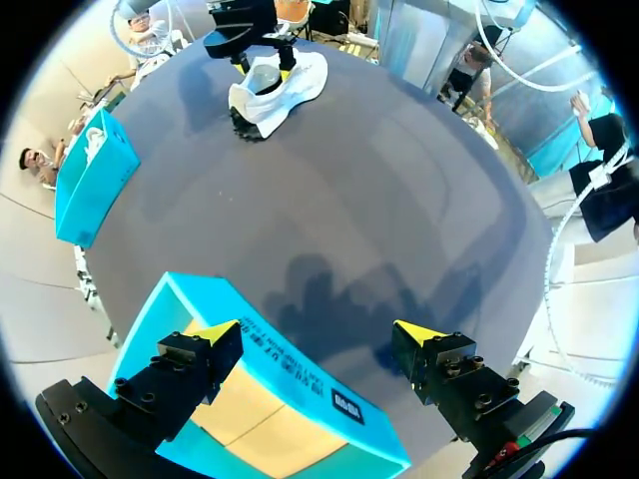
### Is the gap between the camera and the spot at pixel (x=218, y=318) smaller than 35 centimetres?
Yes.

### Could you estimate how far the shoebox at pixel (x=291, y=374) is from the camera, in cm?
Roughly 20.5 centimetres from the viewpoint.

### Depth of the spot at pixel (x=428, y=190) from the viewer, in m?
Approximately 0.343 metres.

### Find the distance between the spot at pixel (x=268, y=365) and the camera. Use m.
Its depth is about 0.189 metres.

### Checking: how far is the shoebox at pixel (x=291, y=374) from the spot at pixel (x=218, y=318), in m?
Looks like 0.102 metres.

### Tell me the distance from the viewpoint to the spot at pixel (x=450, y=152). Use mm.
361 millimetres or so.

